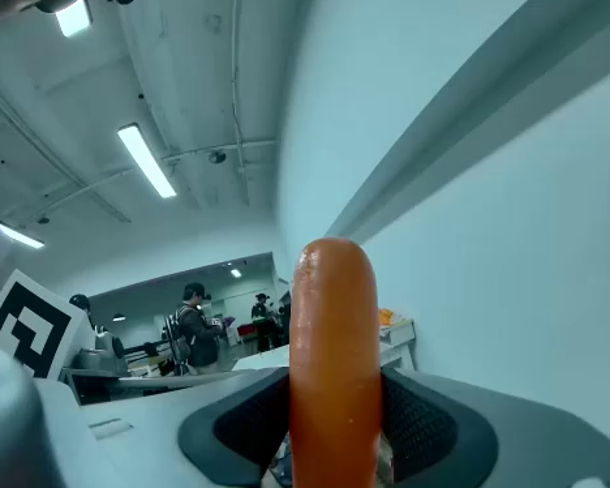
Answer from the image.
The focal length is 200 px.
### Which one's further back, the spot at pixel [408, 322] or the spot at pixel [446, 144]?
The spot at pixel [408, 322]

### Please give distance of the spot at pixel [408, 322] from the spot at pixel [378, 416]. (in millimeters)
890 mm

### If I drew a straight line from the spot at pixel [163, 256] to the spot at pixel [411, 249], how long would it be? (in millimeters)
3816 mm

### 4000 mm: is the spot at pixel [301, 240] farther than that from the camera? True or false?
False

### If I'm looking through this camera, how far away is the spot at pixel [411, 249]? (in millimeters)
796 mm

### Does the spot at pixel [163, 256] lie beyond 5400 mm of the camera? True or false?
False

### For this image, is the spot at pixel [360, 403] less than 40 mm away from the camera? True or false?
False

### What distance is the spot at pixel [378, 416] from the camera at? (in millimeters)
68 mm

